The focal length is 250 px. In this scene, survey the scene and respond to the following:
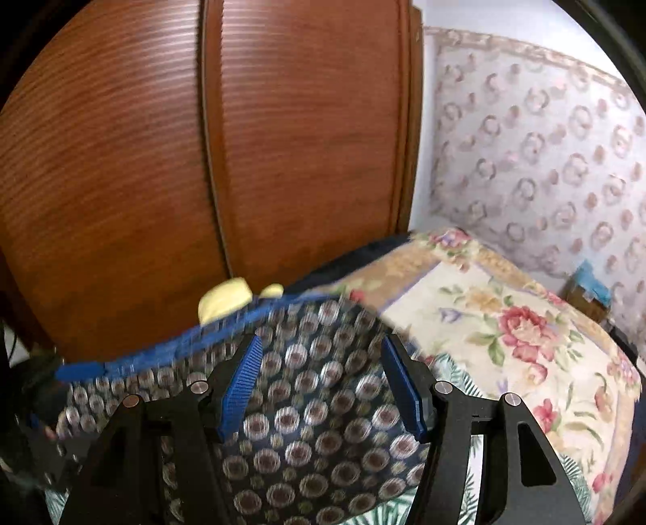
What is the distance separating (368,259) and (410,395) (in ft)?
2.470

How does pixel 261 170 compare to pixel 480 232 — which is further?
pixel 480 232

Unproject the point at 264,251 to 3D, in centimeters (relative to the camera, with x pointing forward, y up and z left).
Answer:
(71.1, 7.5, 16.4)

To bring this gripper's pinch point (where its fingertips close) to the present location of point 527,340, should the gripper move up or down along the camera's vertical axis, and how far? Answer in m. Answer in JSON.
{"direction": "down", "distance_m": 0.143}

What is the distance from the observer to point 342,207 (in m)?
0.819

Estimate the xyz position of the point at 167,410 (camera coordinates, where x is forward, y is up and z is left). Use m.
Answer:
(0.064, -0.044, 0.051)

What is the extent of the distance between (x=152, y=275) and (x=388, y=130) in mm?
881

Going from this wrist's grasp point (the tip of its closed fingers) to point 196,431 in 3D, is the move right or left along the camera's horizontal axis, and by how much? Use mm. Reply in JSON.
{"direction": "left", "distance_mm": 37}

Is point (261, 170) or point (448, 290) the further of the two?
point (448, 290)

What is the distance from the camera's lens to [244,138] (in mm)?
518

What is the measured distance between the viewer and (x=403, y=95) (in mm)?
708

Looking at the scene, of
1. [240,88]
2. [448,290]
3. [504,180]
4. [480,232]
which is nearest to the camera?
[240,88]

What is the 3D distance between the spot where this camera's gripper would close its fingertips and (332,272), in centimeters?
63.0

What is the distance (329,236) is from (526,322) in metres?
0.717

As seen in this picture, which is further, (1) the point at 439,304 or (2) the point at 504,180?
(2) the point at 504,180

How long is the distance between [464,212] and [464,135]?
0.550 m

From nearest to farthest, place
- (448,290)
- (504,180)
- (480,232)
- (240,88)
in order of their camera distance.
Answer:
(240,88) < (448,290) < (504,180) < (480,232)

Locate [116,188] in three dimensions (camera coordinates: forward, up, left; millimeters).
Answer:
(395, 197, 456)

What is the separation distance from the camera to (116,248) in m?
0.452

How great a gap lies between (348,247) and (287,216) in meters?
0.296

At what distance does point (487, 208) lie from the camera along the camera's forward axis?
53.89 inches

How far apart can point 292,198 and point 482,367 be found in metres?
0.661

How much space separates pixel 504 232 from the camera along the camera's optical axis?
1.315 meters

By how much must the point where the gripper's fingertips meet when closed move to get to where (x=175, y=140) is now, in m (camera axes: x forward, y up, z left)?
(0.307, 0.345, 0.329)

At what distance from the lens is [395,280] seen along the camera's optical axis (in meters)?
0.723

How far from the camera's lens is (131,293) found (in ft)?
1.710

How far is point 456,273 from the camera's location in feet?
2.549
